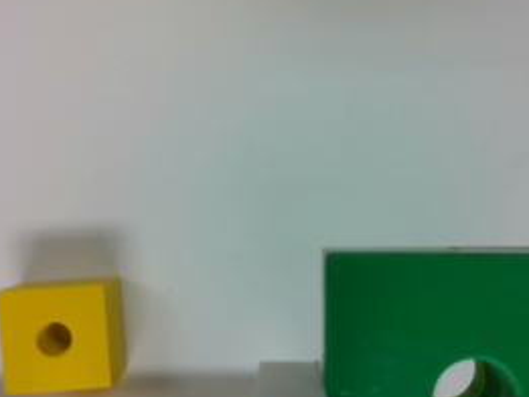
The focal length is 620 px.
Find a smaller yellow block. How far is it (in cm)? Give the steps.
Position in the image: (61, 327)
Edge pixels: (57, 283), (66, 390)
Size in the image = √((66 − 57)² + (390 − 283)²) = 107 px
Real size ≈ 5.0 cm
Distance = focal length × real size ÷ size in the image = 620 × 5.0 ÷ 107 = 29.0 cm
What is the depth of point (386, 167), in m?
0.31
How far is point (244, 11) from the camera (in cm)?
29.7
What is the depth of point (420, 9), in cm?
30.2
